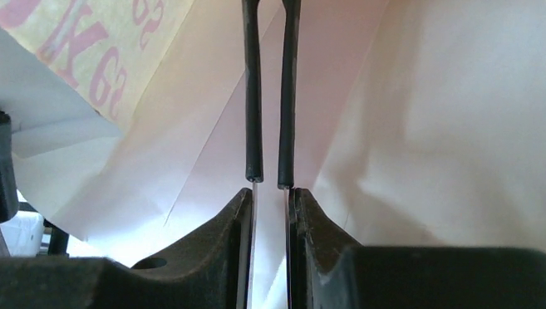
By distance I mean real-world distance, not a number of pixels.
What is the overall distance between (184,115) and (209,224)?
0.12 metres

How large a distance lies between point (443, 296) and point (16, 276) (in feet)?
0.13

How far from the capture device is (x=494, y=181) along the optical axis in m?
0.14

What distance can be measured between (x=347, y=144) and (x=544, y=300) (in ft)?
0.53

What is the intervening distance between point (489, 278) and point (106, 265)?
36 millimetres

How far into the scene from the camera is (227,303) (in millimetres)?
74

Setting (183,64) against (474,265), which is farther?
(183,64)

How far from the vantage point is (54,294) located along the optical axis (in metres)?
0.03

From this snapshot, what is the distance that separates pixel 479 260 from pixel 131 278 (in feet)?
0.12

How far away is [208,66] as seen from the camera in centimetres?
21.3

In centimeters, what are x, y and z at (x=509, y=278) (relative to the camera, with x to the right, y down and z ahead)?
(2.2, 1.1, 3.1)

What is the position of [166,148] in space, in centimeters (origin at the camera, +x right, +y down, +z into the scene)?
(-6.1, -0.4, 21.2)

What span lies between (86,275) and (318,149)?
16.4cm

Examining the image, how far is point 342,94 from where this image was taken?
0.19 metres

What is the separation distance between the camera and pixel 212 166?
208mm

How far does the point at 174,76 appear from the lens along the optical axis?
0.703 ft

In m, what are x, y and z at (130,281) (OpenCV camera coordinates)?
(-0.015, 0.013, 0.038)

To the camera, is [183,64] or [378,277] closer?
[378,277]

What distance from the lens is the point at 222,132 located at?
209 millimetres

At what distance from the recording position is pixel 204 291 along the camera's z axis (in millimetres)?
56
